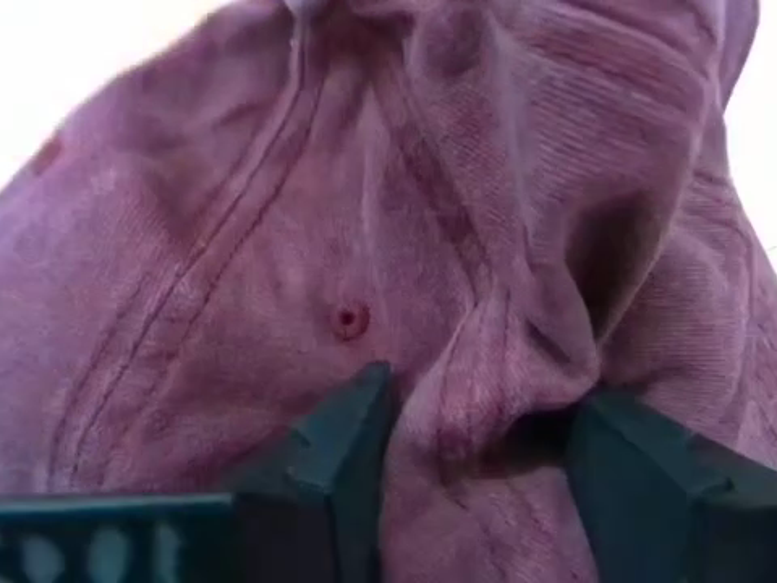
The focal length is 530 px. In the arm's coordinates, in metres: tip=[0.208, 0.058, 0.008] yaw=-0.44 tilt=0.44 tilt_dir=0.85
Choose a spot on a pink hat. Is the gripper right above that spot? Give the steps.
Pink hat: pixel (407, 183)
Going straight down, the gripper lands at: (480, 387)
Gap right in the image ≈ -0.016 m
Gap up in the image ≈ 0.042 m
Image right, in the arm's axes = (cos(yaw), sin(yaw)) = (cos(-0.44), sin(-0.44)) = (0.905, -0.426)
Image up, in the arm's axes = (-sin(yaw), cos(yaw)) = (0.426, 0.905)
Move = gap right · image right + gap up · image up = -0.016 · (0.905, -0.426) + 0.042 · (0.426, 0.905) = (0.003, 0.045) m
New position = tip + move = (0.208, 0.058) + (0.003, 0.045) = (0.211, 0.103) m
Distance to move = √(0.003² + 0.045²) = 0.045 m
Lined up (within 0.02 m)? 0.045 ≥ 0.02, so no
